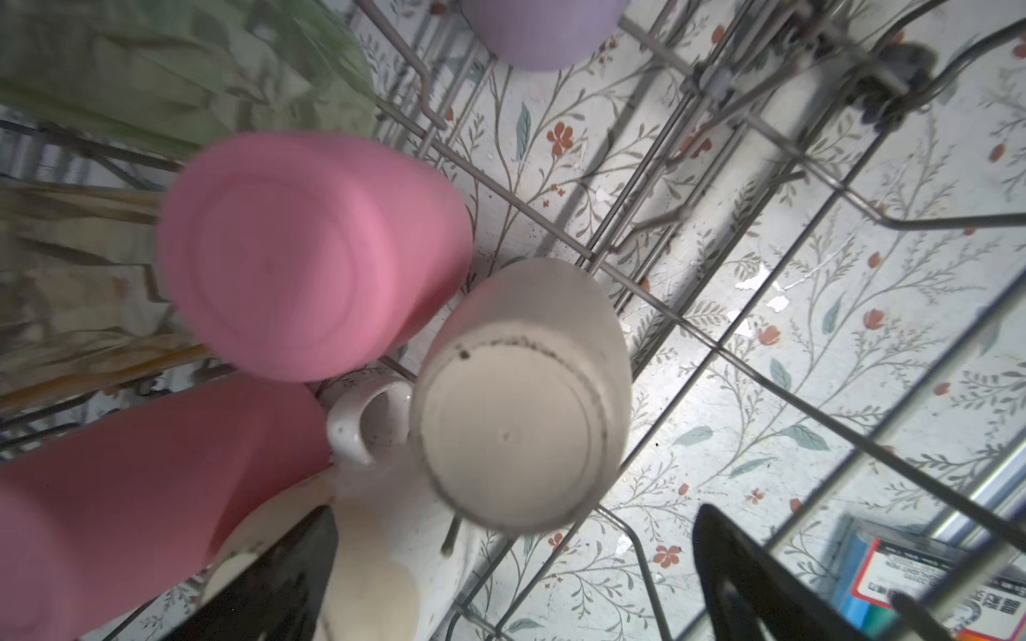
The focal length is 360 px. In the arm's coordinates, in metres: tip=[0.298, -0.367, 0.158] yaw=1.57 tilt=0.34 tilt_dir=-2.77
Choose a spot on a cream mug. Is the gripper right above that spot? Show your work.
Cream mug: pixel (393, 584)
Spot straight below the gripper: (510, 528)
Error right in the image ≈ -0.047 m
Error up in the image ≈ -0.045 m
Image right, in the arm's axes = (cos(yaw), sin(yaw)) = (cos(1.57), sin(1.57)) = (0.001, 1.000)
Image up, in the arm's axes = (-sin(yaw), cos(yaw)) = (-1.000, 0.001)
Move = error right × image right + error up × image up = -0.047 × (0.001, 1.000) + (-0.045) × (-1.000, 0.001) = (0.045, -0.047) m
Target = tip + move = (0.298, -0.367) + (0.045, -0.047) = (0.343, -0.414) m
Distance to move = √(0.045² + (-0.047)²) = 0.065 m
Lined up (within 0.02 m)? 0.065 ≥ 0.02, so no
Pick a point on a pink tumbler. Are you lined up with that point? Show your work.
Pink tumbler: pixel (318, 241)
Spot straight below the gripper: (510, 528)
Error right in the image ≈ -0.046 m
Error up in the image ≈ 0.069 m
Image right, in the arm's axes = (cos(yaw), sin(yaw)) = (cos(1.57), sin(1.57)) = (0.001, 1.000)
Image up, in the arm's axes = (-sin(yaw), cos(yaw)) = (-1.000, 0.001)
Move = error right × image right + error up × image up = -0.046 × (0.001, 1.000) + 0.069 × (-1.000, 0.001) = (-0.069, -0.046) m
Target = tip + move = (0.298, -0.367) + (-0.069, -0.046) = (0.229, -0.413) m
Distance to move = √((-0.069)² + (-0.046)²) = 0.083 m
Lined up (within 0.02 m)? 0.083 ≥ 0.02, so no
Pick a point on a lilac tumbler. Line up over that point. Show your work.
Lilac tumbler: pixel (539, 34)
Spot straight below the gripper: (510, 528)
Error right in the image ≈ 0.003 m
Error up in the image ≈ 0.145 m
Image right, in the arm's axes = (cos(yaw), sin(yaw)) = (cos(1.57), sin(1.57)) = (0.001, 1.000)
Image up, in the arm's axes = (-sin(yaw), cos(yaw)) = (-1.000, 0.001)
Move = error right × image right + error up × image up = 0.003 × (0.001, 1.000) + 0.145 × (-1.000, 0.001) = (-0.145, 0.003) m
Target = tip + move = (0.298, -0.367) + (-0.145, 0.003) = (0.153, -0.364) m
Distance to move = √((-0.145)² + 0.003²) = 0.145 m
Lined up before the move (within 0.02 m)? 0.145 ≥ 0.02, so no
